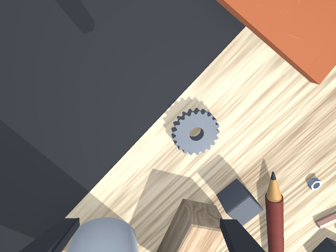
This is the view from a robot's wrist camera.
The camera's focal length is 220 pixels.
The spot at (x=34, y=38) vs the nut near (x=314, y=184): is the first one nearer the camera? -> yes
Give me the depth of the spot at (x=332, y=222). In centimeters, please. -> ~21.7 cm
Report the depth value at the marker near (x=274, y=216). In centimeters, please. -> ~19.0 cm
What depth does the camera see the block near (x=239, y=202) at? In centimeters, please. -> ~16.5 cm
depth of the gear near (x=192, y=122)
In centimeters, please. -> ~14.8 cm
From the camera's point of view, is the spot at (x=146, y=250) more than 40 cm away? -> no
